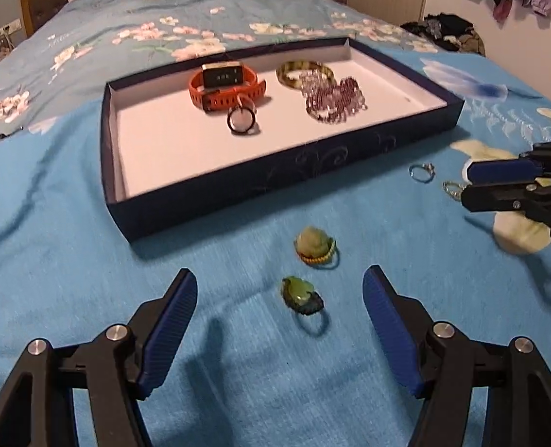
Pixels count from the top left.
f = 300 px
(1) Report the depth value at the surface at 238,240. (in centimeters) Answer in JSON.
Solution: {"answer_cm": 16.5}
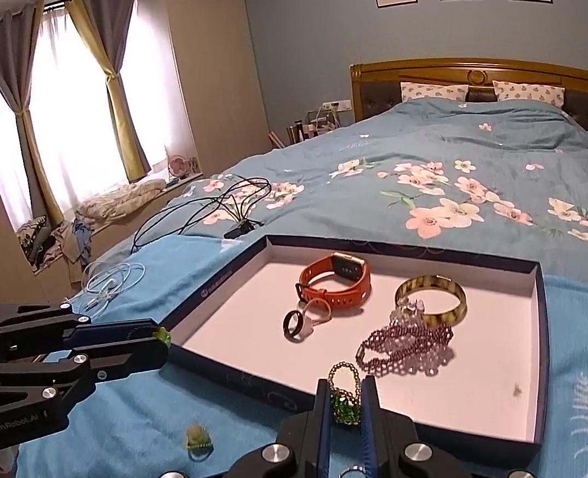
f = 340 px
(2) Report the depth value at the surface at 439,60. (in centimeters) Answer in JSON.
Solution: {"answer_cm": 184.8}
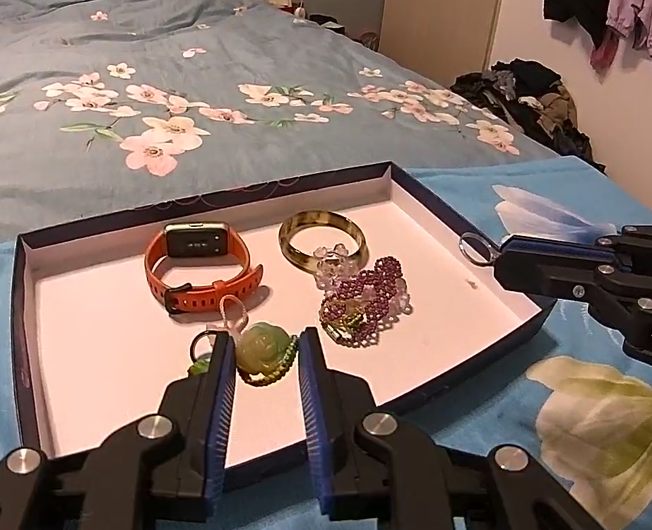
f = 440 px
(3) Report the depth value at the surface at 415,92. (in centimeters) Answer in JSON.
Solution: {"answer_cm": 92.7}
